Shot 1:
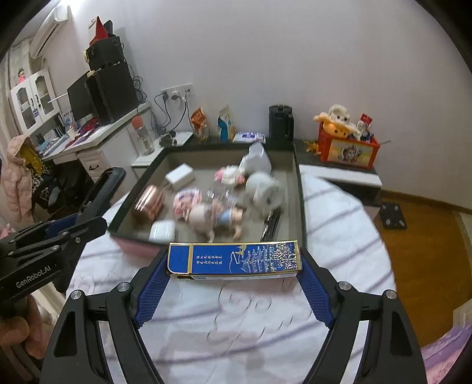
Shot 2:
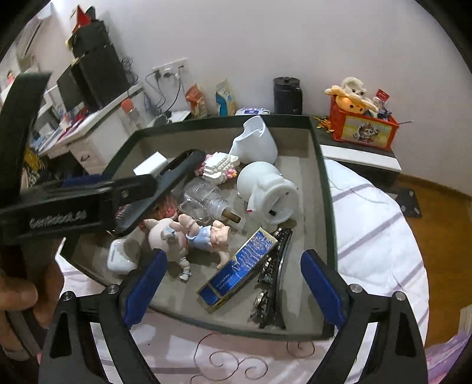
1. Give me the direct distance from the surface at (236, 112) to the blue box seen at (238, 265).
38.5 in
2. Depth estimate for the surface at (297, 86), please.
26.0 in
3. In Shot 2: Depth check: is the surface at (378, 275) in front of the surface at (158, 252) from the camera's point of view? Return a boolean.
False
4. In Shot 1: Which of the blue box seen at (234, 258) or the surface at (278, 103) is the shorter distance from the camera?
The blue box seen at (234, 258)
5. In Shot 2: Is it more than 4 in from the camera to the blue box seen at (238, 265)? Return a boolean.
True
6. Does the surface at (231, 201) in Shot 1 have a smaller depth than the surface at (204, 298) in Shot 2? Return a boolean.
False
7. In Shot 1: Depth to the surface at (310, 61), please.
27.1 in
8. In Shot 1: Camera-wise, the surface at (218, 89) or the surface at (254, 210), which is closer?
The surface at (254, 210)
